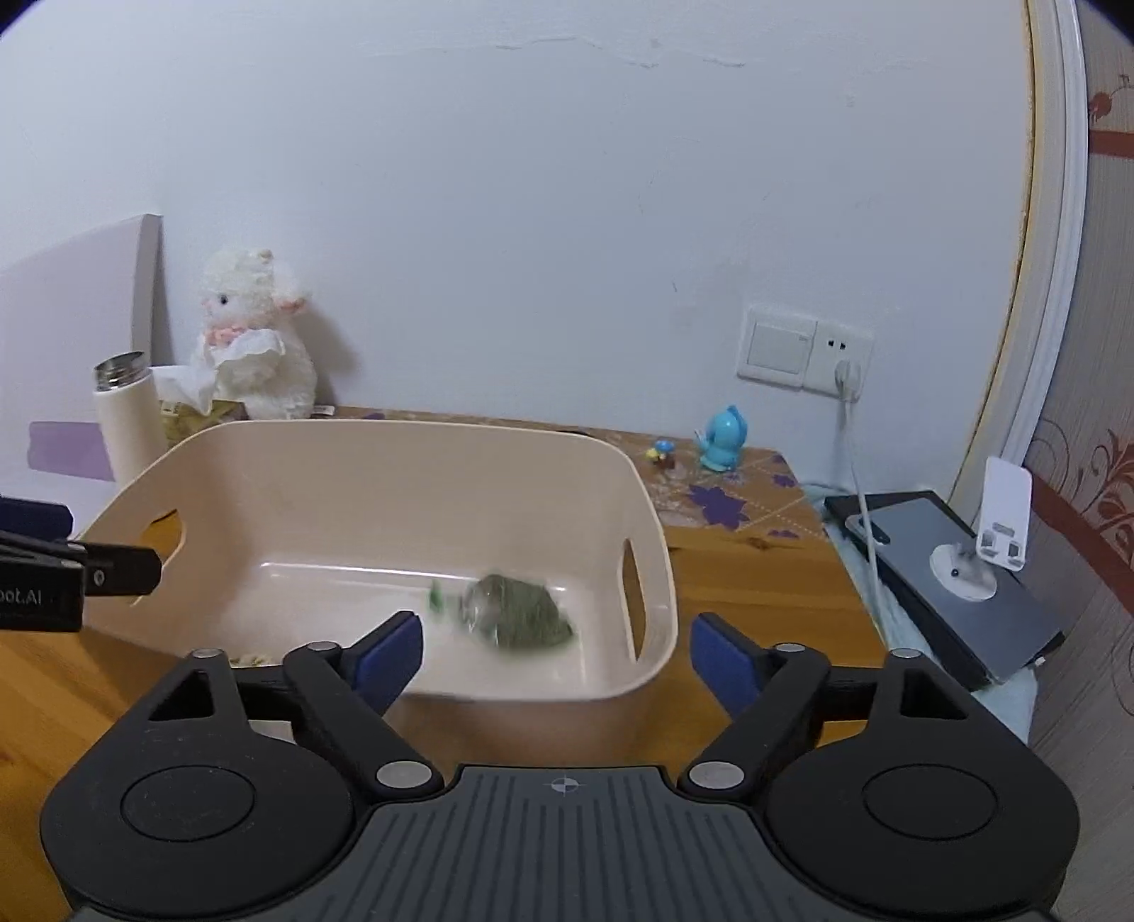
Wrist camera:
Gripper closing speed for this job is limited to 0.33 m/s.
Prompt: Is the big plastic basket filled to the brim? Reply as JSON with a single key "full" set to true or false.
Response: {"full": false}

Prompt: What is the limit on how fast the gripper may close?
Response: 0.33 m/s

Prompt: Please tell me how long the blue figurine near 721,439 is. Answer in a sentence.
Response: I'd say 7.5 centimeters.

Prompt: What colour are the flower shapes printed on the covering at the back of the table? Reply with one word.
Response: Purple

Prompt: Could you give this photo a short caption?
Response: Gripper facing a plastic basket on a table

